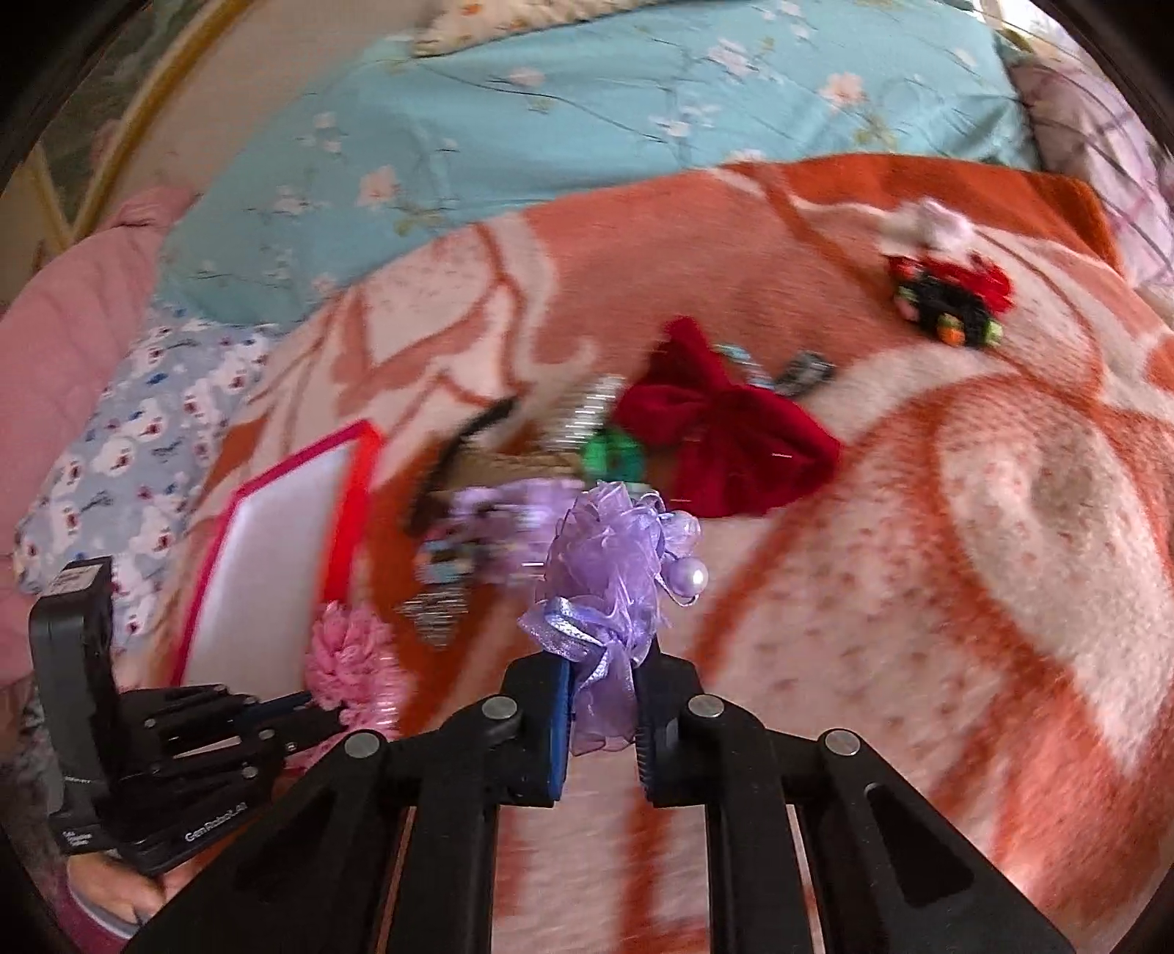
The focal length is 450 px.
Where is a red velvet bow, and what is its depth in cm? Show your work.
Location: (752, 448)
Endpoints: (671, 496), (760, 387)
Apparent span = sqrt((760 - 671)^2 + (496 - 387)^2) = 141 px
Real span ≈ 6.7 cm
Distance from the camera = focal length * real span / apparent span = 450 * 6.7 / 141 = 21.4 cm
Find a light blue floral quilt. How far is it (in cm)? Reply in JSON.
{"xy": [397, 150], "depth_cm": 37.9}
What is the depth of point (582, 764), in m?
0.146
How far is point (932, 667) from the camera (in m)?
0.115
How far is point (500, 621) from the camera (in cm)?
22.1
